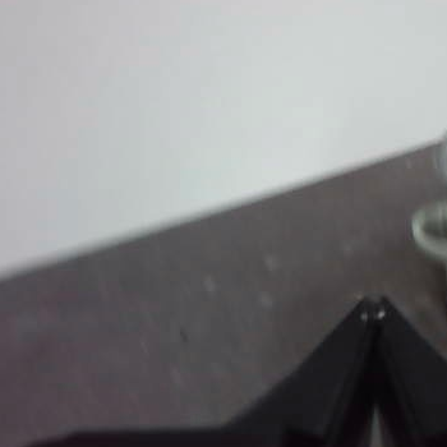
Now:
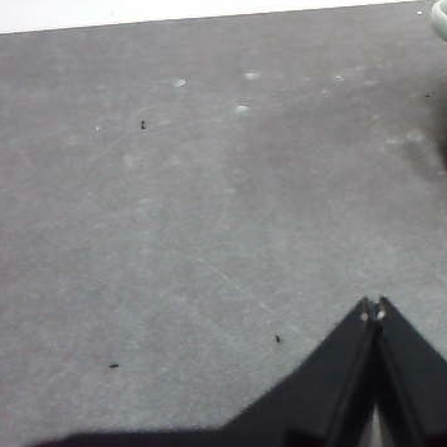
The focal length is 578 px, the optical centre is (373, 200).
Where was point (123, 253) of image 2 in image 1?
out of view
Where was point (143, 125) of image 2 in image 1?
[184, 337]
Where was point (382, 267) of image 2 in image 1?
out of view
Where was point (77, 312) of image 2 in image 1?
out of view
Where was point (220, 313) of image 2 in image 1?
out of view
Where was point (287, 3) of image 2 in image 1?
[291, 178]
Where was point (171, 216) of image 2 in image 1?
hidden
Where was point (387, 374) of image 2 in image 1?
on the gripper
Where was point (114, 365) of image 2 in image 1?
out of view
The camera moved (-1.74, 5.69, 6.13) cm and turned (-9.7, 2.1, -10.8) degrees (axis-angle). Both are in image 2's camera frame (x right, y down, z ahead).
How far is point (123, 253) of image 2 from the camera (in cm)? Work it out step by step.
Same point in image 1: out of view, so can't triangulate
Depth ≈ 32.4 cm
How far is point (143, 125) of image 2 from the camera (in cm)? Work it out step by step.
Same point in image 1: (184, 337)
Lens distortion: small
Without the rotation = (184, 337) rotated by (9.7, -2.1, 10.8) degrees = (151, 199)
Disparity in y = 199 - 125 = 74 px
Pixels from centre = 199 - 200 = -1 px
Depth = (focal length · move down - pixels from centre · move ahead) / disparity = (578 · 5.69 - (-1) · 6.13) / 74 = (3288.82 - (-6.13)) / 74 = 3294.95 / 74 = 44.5 cm
